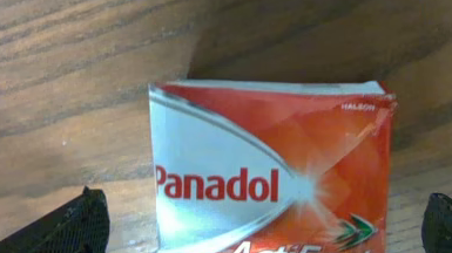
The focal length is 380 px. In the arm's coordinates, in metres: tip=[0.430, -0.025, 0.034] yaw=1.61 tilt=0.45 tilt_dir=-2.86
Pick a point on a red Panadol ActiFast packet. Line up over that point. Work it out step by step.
Red Panadol ActiFast packet: at (272, 149)
Spot straight below the gripper: (268, 213)
Gap right in the image ~ 0.002 m
Gap up in the image ~ 0.017 m
Image right, in the arm's axes = (cos(yaw), sin(yaw)) = (cos(1.61), sin(1.61)) = (-0.039, 0.999)
Image up, in the arm's axes = (-sin(yaw), cos(yaw)) = (-0.999, -0.039)
Move = gap right * image right + gap up * image up = 0.002 * (-0.039, 0.999) + 0.017 * (-0.999, -0.039) = (-0.017, 0.001) m
Target = tip + move = (0.430, -0.025) + (-0.017, 0.001) = (0.413, -0.024) m
Distance to move = sqrt((-0.017)**2 + 0.001**2) = 0.017 m
Already lined up (within 0.02 m)? 0.017 < 0.02, so yes
